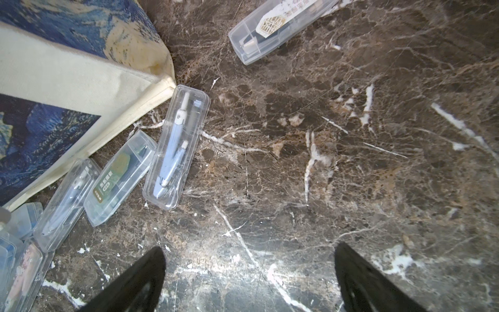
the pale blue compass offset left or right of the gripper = Left: 9.2 cm
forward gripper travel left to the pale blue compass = 12.8 cm
